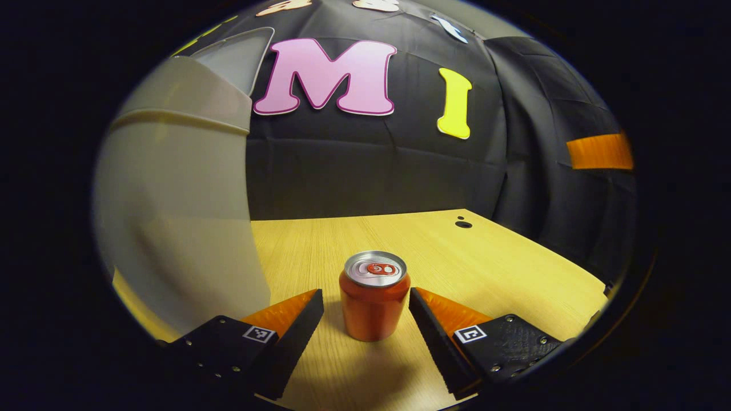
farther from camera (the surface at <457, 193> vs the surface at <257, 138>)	The surface at <457, 193>.
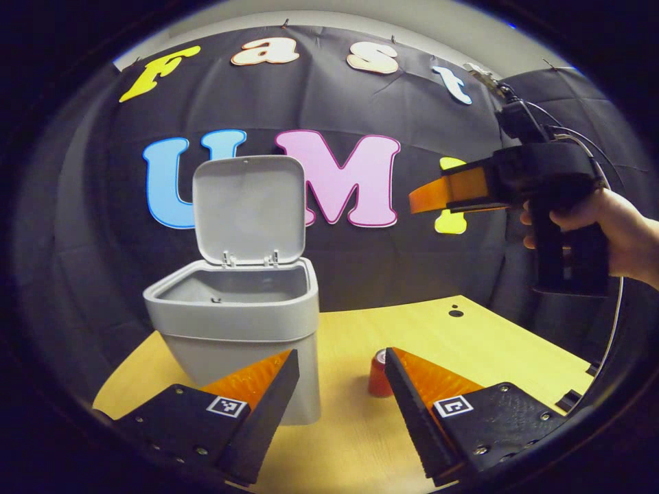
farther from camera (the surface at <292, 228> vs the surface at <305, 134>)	The surface at <305, 134>.
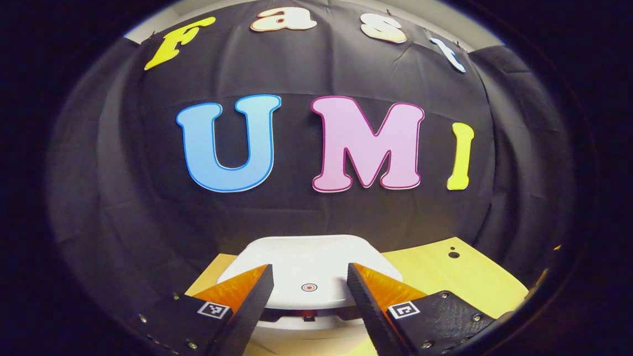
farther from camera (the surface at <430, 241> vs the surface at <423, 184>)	The surface at <430, 241>.
